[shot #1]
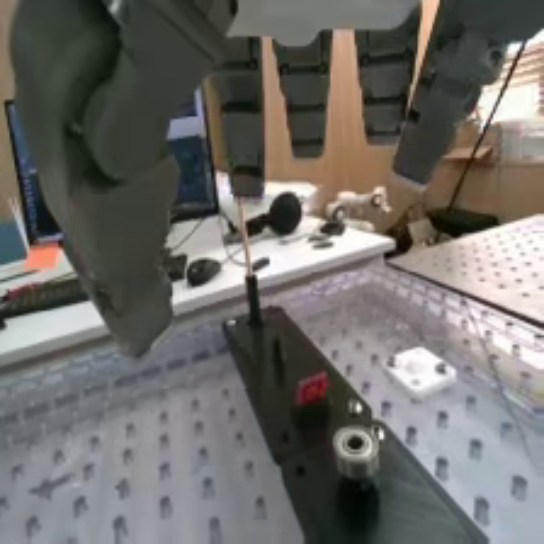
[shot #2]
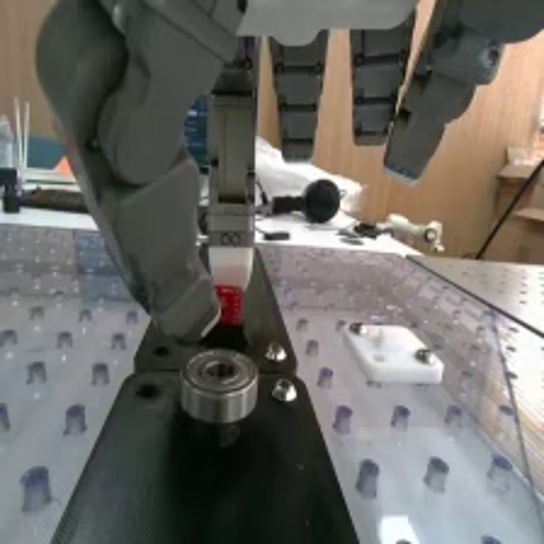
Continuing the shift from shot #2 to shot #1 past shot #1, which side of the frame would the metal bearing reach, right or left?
right
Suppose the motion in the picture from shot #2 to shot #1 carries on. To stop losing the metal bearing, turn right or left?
right
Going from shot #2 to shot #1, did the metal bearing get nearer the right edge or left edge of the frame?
right edge
